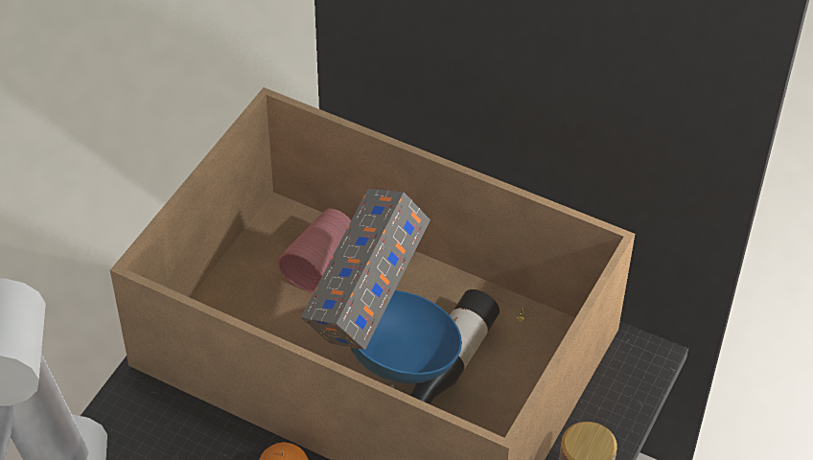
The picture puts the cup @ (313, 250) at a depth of two hundred forty-nine centimetres.
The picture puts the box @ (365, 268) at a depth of two hundred twenty-seven centimetres.
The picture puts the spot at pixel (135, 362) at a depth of two hundred forty-three centimetres.
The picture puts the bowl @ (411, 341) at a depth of two hundred forty-one centimetres.
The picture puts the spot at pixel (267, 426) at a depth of two hundred thirty-eight centimetres.
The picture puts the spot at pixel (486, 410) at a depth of two hundred forty centimetres.
